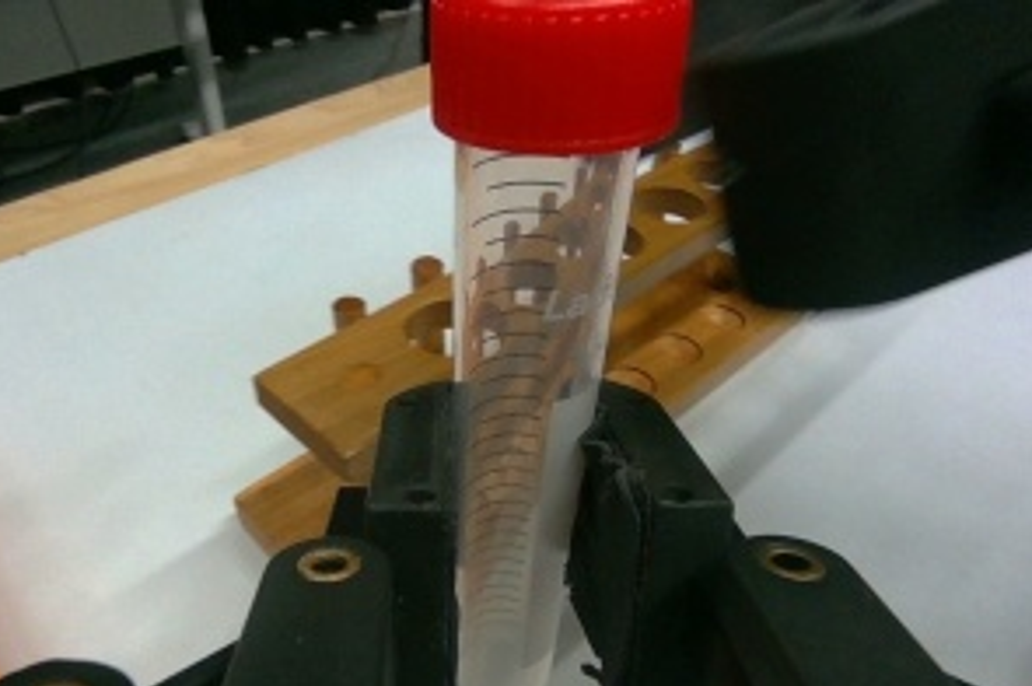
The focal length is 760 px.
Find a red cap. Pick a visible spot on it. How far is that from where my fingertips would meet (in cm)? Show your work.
Where the fingertips would meet: at (514, 465), depth: about 11.2 cm
Red cap: at (561, 71), depth: about 6.0 cm
Ahead = object depth - fingertip depth = 6.0 - 11.2 = -5.2 cm
Right of the fingertips: about -0.1 cm
Down from the fingertips: about -3.4 cm
Distance = sqrt(ahead^2 + right^2 + down^2) = sqrt((-5.2)^2 + (-0.1)^2 + (-3.4)^2) = 6.2 cm
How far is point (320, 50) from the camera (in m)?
2.27
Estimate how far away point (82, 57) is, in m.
1.54
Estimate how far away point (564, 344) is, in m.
0.07
